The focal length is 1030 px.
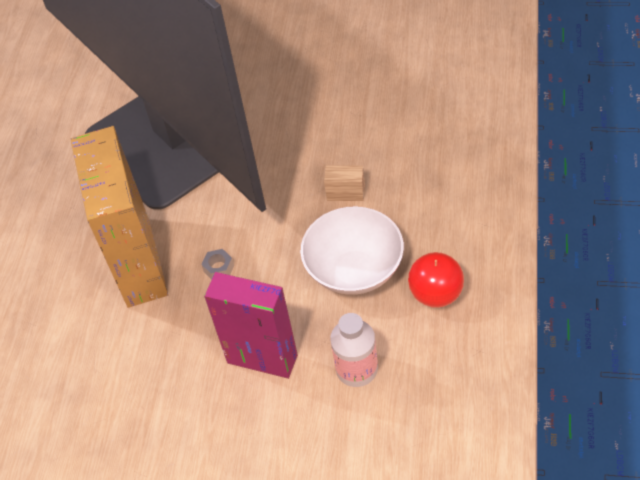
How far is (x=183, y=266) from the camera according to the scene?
1.479m

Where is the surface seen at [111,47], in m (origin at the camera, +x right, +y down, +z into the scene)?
(-0.304, -0.281, 1.504)

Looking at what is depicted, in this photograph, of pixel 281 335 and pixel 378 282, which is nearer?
pixel 281 335

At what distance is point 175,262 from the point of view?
1.485 metres

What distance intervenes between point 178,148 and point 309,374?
1.481 ft

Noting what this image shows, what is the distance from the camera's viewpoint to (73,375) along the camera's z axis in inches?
54.71

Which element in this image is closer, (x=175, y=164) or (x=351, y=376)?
(x=351, y=376)

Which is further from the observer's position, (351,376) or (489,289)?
(489,289)

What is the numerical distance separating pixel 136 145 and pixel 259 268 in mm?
313

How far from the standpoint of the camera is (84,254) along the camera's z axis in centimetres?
150.9

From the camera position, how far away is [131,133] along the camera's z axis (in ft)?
5.345

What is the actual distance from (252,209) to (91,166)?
0.923 feet

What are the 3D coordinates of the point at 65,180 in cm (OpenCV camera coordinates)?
(-39.4, -9.2, 159.8)

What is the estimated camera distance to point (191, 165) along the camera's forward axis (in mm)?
1578

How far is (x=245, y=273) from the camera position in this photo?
146.2cm

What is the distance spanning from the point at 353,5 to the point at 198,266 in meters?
0.578

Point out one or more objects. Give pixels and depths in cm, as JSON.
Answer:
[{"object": "monitor", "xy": [173, 91], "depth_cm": 138.8}, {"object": "bottle", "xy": [354, 351], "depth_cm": 127.3}]

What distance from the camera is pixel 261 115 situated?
5.378 feet
